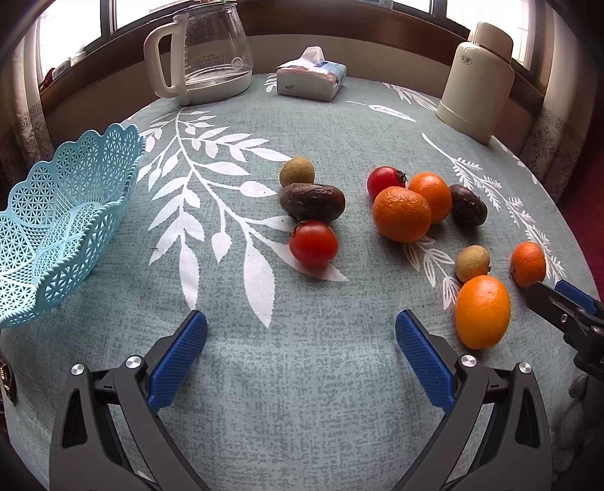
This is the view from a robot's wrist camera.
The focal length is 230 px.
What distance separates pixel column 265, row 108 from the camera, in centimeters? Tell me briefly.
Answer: The range from the camera to pixel column 265, row 108 is 26.7 cm.
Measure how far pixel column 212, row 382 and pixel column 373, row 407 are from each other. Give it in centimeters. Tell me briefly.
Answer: The distance of pixel column 212, row 382 from pixel column 373, row 407 is about 7.7 cm.
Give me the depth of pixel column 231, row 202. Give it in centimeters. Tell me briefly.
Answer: Relative to the camera, pixel column 231, row 202 sits at a depth of 16.5 cm.
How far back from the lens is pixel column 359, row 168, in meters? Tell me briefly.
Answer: The distance between the lens and pixel column 359, row 168 is 0.198 m.
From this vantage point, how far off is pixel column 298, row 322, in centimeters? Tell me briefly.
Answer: The estimated depth of pixel column 298, row 322 from the camera is 11.5 cm.
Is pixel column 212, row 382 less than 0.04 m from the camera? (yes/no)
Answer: no
